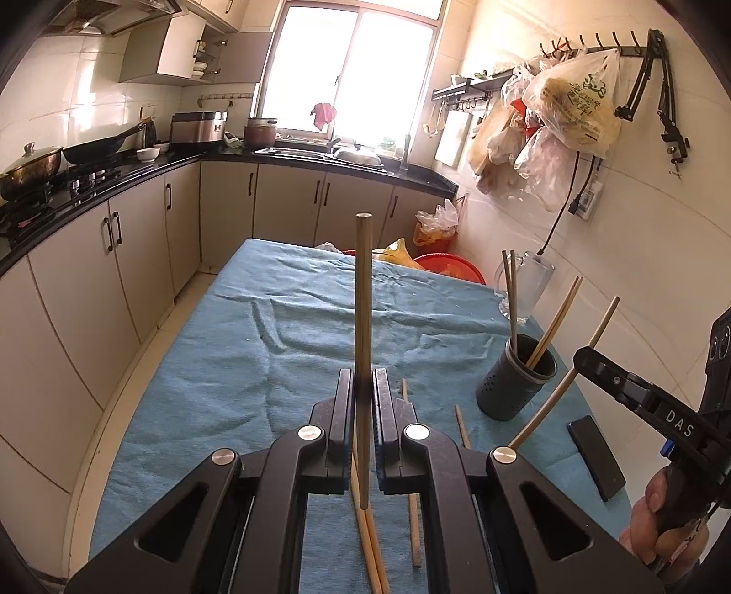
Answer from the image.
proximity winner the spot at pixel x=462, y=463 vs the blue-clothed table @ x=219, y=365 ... The spot at pixel x=462, y=463
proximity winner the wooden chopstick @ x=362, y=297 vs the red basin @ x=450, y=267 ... The wooden chopstick
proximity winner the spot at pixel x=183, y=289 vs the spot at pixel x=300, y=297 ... The spot at pixel x=300, y=297
